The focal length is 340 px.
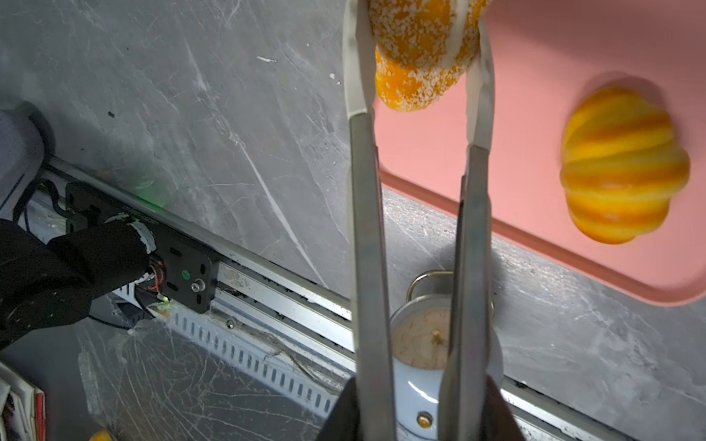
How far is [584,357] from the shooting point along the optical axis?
25.1cm

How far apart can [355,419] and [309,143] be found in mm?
250

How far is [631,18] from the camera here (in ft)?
0.58

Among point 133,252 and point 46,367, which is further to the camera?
point 46,367

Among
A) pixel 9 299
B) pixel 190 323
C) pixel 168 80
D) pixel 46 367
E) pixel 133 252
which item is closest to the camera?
pixel 9 299

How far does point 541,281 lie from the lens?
0.25m

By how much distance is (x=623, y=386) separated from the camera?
24.4cm

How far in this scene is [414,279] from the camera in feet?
0.97

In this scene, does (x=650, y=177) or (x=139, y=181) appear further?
(x=139, y=181)

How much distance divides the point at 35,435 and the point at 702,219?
34.25 inches

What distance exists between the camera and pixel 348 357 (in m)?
0.35

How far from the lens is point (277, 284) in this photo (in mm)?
376

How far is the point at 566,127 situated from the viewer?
0.21 metres

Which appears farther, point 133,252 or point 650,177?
point 133,252

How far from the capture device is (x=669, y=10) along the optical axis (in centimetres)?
16.6

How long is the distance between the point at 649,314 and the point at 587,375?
67mm

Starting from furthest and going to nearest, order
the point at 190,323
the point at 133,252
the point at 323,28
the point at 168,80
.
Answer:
1. the point at 190,323
2. the point at 133,252
3. the point at 168,80
4. the point at 323,28

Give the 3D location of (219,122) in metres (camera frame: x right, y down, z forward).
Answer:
(-0.119, -0.087, 0.343)

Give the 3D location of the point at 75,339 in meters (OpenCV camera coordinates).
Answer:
(-0.349, 0.141, 0.533)

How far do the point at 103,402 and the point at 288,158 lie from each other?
1.464 ft

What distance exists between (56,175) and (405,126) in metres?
0.42

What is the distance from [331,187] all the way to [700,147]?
0.27 meters

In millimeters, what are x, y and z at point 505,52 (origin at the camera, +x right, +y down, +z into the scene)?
(104, -107, 213)
